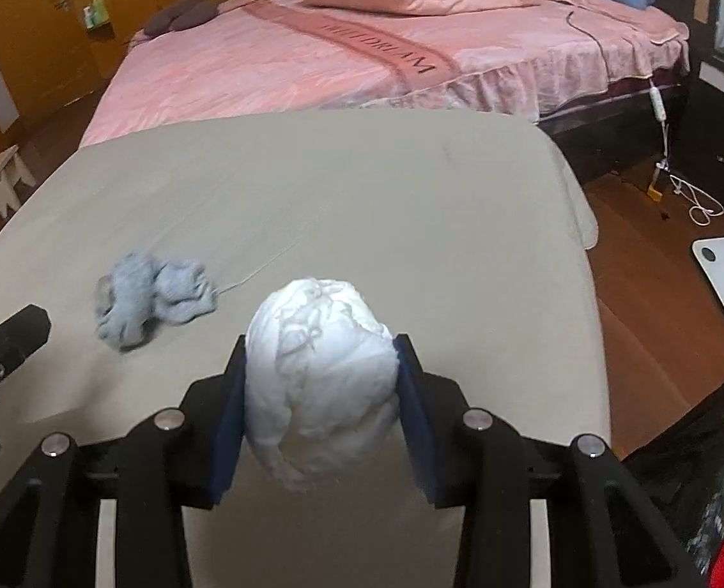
<question>From the camera, how far is pixel column 254, row 60 (centimetres)?</question>
<answer>69.6 cm.</answer>
<question>Where along the depth axis is pixel column 94, row 315, counting from the camera (centimetres)?</question>
<answer>21.4 cm.</answer>
<question>between pixel column 351, row 271 and pixel column 31, row 251 which is further from camera</question>
<answer>Pixel column 31, row 251.</answer>
<question>From where the camera sits, does pixel column 358, row 4 lie nearer than pixel column 54, row 385? Return a boolean.</question>
<answer>False</answer>
<question>Would you say pixel column 409, row 309 sits under 40 cm away from the camera? Return a boolean.</question>
<answer>True</answer>
